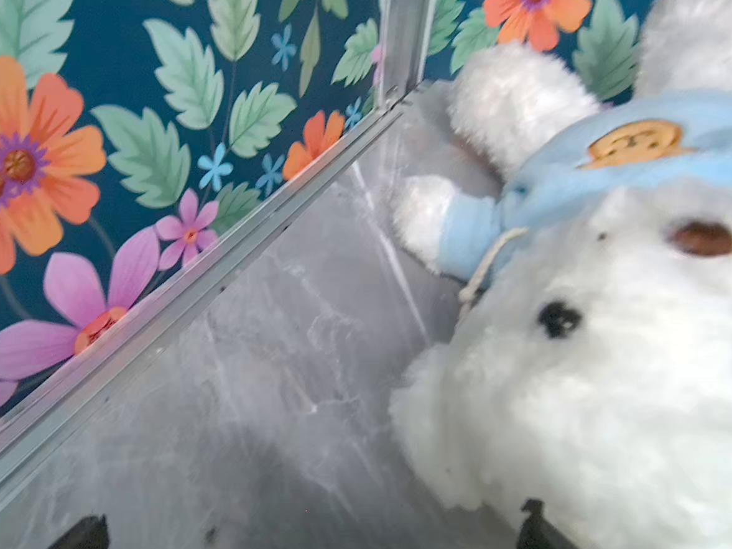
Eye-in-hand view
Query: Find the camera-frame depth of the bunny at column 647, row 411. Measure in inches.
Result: Roughly 4.6 in.
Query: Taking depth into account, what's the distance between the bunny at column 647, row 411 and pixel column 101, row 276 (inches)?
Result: Roughly 10.9 in.
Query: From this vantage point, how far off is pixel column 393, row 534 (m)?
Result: Roughly 0.163 m.
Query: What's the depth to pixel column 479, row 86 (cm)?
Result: Roughly 30.2 cm.
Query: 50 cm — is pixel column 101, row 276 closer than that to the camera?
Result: Yes.
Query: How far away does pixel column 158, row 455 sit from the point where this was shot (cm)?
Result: Roughly 17.6 cm.
